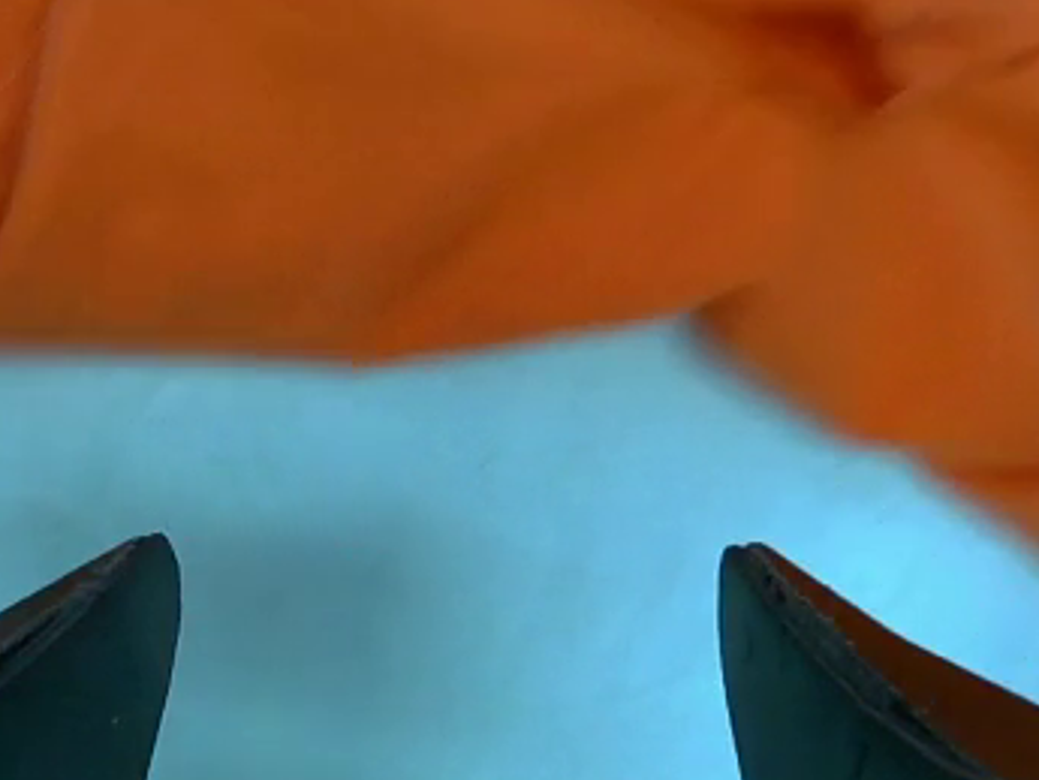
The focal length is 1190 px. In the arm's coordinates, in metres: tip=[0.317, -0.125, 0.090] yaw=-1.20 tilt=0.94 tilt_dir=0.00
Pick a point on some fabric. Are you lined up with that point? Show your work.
Fabric: at (983, 46)
Where the gripper would land if it went straight down: (280, 506)
Error right in the picture ≈ 0.166 m
Error up in the picture ≈ 0.104 m
Picture right, in the arm's axes = (cos(yaw), sin(yaw)) = (cos(-1.20), sin(-1.20)) = (0.362, -0.932)
Picture up, in the arm's axes = (-sin(yaw), cos(yaw)) = (0.932, 0.362)
Move = error right * picture right + error up * picture up = 0.166 * (0.362, -0.932) + 0.104 * (0.932, 0.362) = (0.157, -0.117) m
Target = tip + move = (0.317, -0.125) + (0.157, -0.117) = (0.474, -0.242) m
Distance to move = sqrt(0.157^2 + (-0.117)^2) = 0.196 m
Lined up (within 0.02 m)? 0.196 >= 0.02, so no
